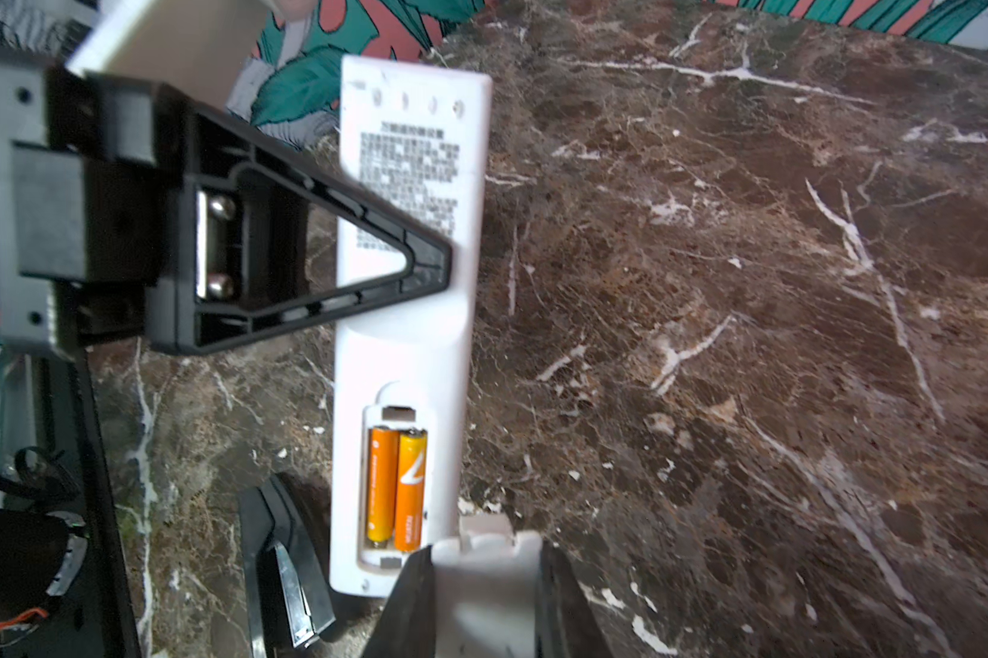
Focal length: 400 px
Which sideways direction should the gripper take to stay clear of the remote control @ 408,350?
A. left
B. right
B
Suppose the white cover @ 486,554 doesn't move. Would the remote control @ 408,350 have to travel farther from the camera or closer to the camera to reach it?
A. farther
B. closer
B
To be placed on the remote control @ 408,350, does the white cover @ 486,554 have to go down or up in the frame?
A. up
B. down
A
